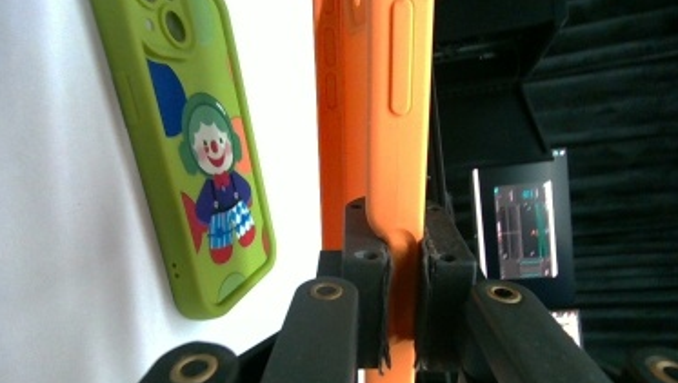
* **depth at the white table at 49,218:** 11.9 cm.
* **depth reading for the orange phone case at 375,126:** 7.4 cm.
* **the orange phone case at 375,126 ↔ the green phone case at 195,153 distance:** 11.8 cm.
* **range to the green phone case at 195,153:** 17.1 cm.
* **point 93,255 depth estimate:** 13.2 cm.
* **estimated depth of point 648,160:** 165.1 cm.
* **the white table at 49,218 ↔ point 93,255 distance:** 1.9 cm.
